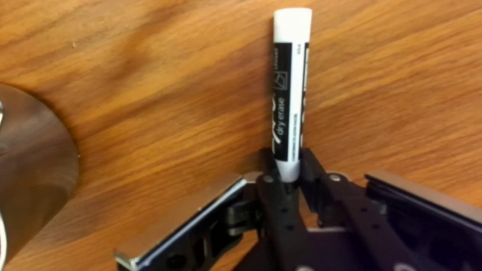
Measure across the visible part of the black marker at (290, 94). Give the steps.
Real span: about 1.6 cm
Opposite edges: (272, 94), (305, 95)
Span in the image = sqrt((305 - 272)^2 + (95 - 94)^2) = 33 px
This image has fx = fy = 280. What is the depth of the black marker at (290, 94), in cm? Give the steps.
Distance from the camera = focal length * real span / span in the image = 280 * 1.6 / 33 = 13.6 cm
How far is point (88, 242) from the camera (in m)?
0.188
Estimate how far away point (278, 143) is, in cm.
15.0
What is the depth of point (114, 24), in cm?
14.5
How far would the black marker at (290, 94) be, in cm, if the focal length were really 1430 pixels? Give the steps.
Distance from the camera = focal length * real span / span in the image = 1430 * 1.6 / 33 = 69.3 cm
